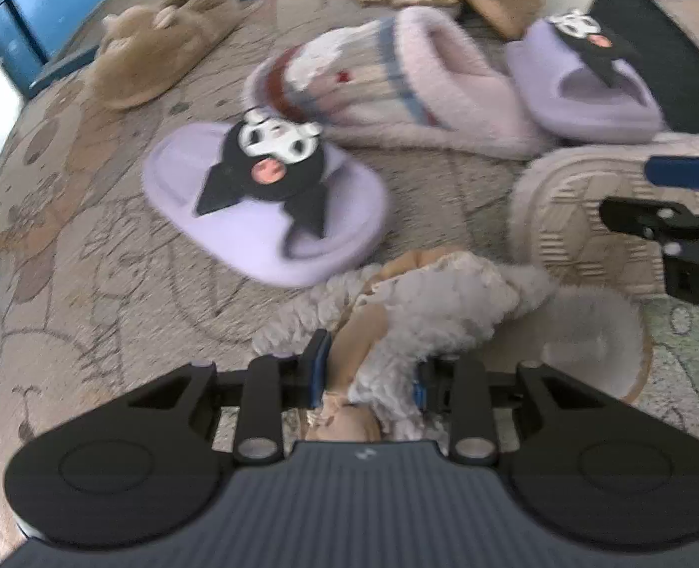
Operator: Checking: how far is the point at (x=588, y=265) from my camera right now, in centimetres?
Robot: Around 18.6 cm.
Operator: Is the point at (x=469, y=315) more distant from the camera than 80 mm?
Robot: Yes.
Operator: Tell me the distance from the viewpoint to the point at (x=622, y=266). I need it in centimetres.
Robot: Around 18.3 cm.
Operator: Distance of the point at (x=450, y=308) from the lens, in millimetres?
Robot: Around 129 mm.
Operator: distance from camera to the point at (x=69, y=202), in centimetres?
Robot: Around 30.5 cm.
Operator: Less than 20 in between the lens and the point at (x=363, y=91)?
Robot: Yes.
